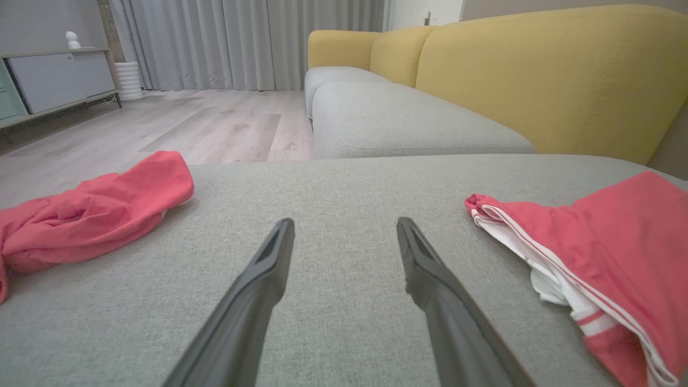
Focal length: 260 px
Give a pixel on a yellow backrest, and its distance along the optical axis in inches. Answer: x=537, y=70, 29.1 inches
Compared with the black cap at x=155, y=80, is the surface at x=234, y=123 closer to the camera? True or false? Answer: This photo doesn't show any black cap.
